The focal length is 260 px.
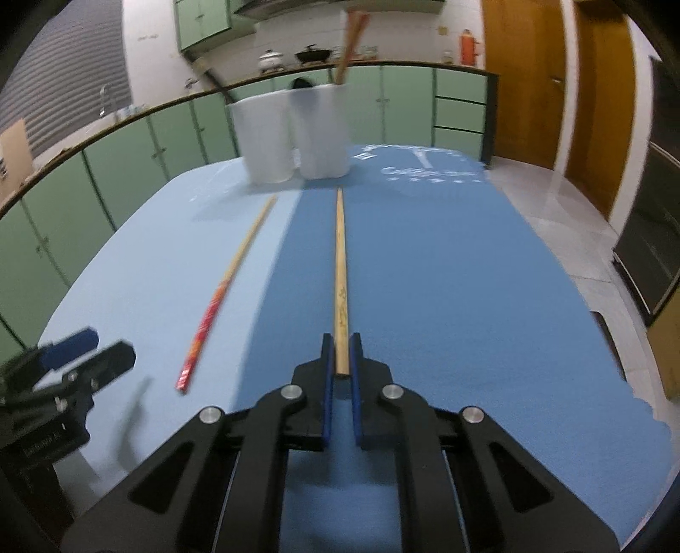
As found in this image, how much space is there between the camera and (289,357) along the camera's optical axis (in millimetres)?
140

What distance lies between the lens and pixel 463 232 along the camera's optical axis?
21.4 centimetres

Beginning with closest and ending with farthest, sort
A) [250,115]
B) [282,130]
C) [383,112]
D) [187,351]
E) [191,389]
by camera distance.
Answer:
[191,389], [187,351], [250,115], [282,130], [383,112]

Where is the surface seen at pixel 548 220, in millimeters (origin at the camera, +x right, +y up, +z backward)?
(1222, 338, -1139)

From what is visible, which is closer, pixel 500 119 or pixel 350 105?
pixel 350 105

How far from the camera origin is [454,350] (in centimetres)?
13.3

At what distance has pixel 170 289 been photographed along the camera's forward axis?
19.0cm

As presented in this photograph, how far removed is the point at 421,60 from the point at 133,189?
233.3 cm

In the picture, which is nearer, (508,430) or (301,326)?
(508,430)

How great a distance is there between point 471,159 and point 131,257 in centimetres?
56.6

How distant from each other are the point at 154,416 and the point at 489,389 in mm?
191

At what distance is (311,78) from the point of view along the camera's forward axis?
1493mm

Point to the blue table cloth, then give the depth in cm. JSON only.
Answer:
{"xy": [446, 277], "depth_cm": 17.6}

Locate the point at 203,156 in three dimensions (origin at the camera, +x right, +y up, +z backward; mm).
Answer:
(-1045, 931, -1636)

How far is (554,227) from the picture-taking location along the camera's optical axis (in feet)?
3.562

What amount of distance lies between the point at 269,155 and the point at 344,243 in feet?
0.634

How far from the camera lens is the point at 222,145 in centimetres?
183.0

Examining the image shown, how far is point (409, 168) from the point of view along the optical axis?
1.082 feet
